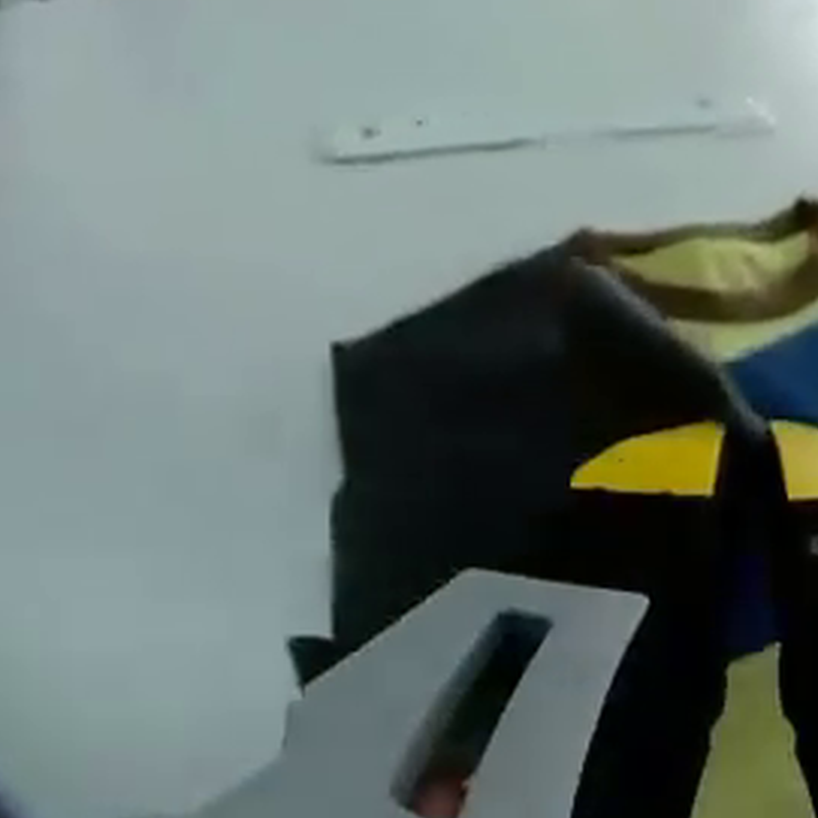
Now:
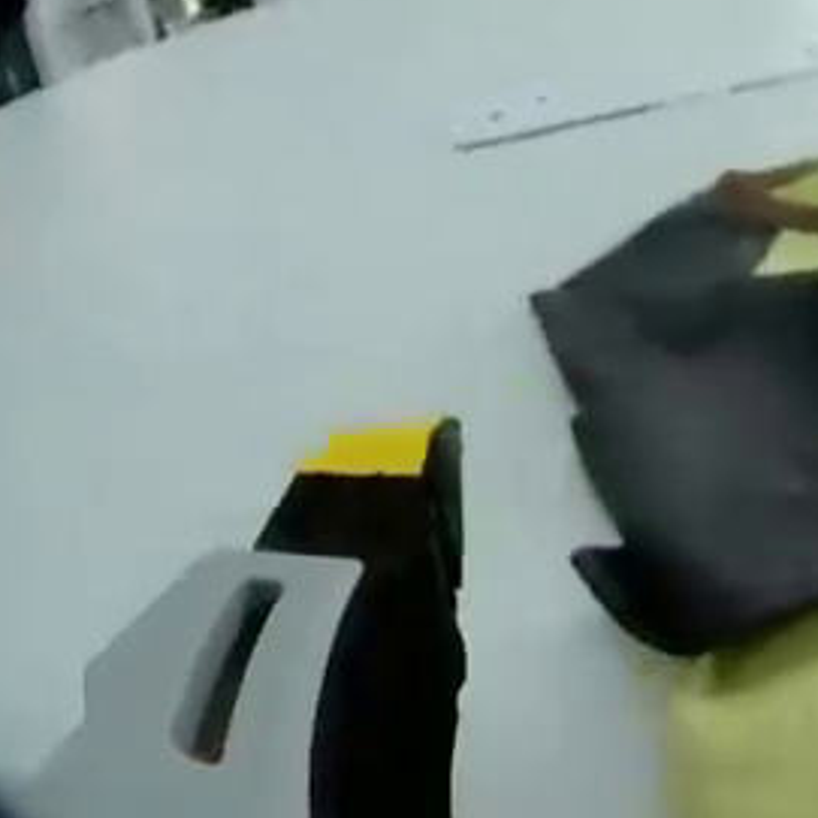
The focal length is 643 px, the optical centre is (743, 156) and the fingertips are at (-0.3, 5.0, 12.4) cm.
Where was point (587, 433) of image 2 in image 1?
[345, 509]
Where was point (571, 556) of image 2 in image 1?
[291, 641]
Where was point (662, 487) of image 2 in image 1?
[396, 587]
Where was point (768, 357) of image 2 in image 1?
[558, 459]
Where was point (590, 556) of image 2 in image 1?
[306, 646]
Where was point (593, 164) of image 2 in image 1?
[452, 200]
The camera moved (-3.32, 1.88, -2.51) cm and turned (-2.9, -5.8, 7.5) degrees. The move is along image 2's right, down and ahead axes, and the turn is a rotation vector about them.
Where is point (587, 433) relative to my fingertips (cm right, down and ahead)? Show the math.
Match in image 1: (345, 509)
Lens distortion: too large to triangulate
Estimated depth ≈ 19.0 cm
Right of the camera ≈ -5.1 cm
Down from the camera ≈ 8.9 cm
Offset = (right, down, depth) − fingertips = (-5.1, 8.9, 19.0) − (-0.3, 5.0, 12.4) = (-4.8, 3.9, 6.6) cm
Would closing now pinch that exact spot? no
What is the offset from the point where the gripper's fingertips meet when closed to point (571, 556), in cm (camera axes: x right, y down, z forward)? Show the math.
Match in image 1: (291, 641)
Lens distortion: too large to triangulate
Estimated depth ≈ 14.4 cm
Right of the camera ≈ -4.6 cm
Down from the camera ≈ 10.7 cm
Offset = (right, down, depth) − fingertips = (-4.6, 10.7, 14.4) − (-0.3, 5.0, 12.4) = (-4.3, 5.7, 2.0) cm
Would closing now pinch that exact spot? no
